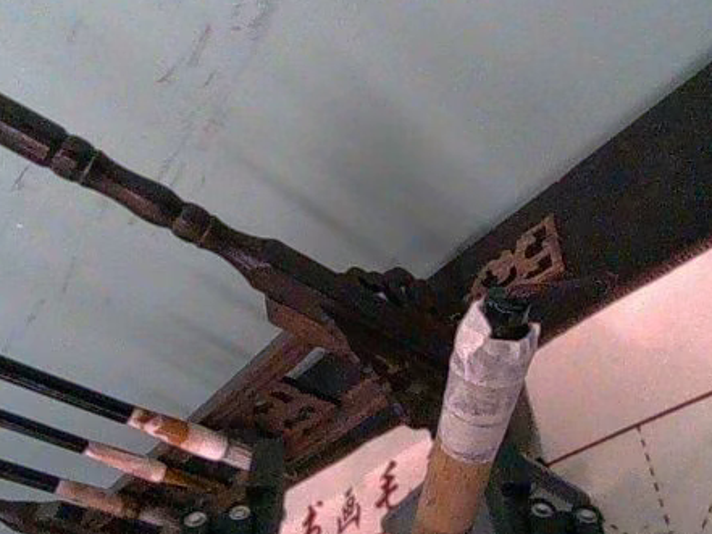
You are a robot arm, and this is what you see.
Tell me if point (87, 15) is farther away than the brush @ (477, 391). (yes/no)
yes

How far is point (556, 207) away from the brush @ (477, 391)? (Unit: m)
0.221 meters

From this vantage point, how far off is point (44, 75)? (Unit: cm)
29.5 centimeters

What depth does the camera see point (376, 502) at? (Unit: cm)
32.6 centimeters

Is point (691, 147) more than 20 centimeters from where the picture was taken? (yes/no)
yes

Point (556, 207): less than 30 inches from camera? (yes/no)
yes

